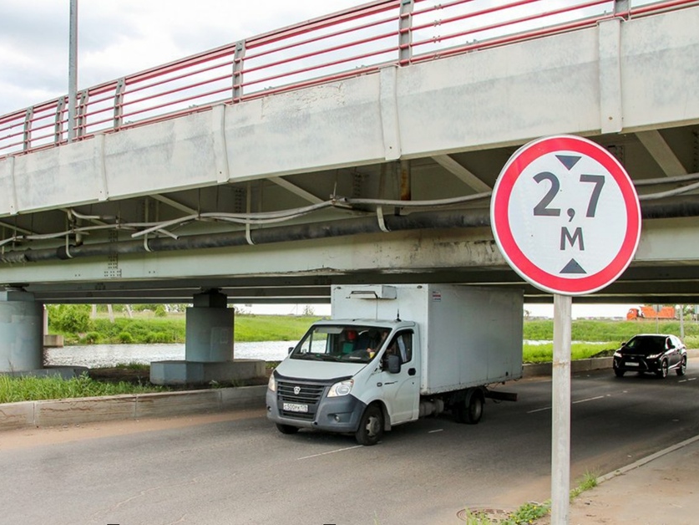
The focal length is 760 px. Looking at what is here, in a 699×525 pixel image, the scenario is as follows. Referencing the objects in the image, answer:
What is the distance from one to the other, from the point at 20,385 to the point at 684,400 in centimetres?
1655

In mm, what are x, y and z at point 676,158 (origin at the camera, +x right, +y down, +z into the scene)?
(3899, -1243, 9216)

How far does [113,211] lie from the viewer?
53.2 feet

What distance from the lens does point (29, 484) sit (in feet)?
27.9

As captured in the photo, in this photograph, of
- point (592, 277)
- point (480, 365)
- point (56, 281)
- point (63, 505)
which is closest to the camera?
point (592, 277)

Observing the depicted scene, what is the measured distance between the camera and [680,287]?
19.4 m

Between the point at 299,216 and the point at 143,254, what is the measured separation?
535 cm

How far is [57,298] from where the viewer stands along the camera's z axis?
3250cm

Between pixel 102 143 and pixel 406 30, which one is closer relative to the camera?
pixel 406 30

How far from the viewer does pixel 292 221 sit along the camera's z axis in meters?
14.3

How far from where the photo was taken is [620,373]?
29.3 meters

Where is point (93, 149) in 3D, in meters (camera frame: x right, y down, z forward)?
(-4.62, -2.05, 13.56)

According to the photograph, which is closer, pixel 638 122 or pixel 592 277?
pixel 592 277

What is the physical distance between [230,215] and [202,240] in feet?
5.89

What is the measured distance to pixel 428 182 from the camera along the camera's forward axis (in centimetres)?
1242

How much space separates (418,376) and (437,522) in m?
5.89

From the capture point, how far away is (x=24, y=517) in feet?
23.4

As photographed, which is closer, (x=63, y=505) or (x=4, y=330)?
(x=63, y=505)

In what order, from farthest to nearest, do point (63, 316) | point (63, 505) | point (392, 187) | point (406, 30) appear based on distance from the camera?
point (63, 316) → point (392, 187) → point (406, 30) → point (63, 505)

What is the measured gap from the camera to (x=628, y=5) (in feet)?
27.5

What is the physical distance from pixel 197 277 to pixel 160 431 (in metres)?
4.91

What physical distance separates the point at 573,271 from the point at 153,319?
7362 cm

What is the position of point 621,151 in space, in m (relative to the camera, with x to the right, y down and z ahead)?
(3.69, -1.50, 10.43)
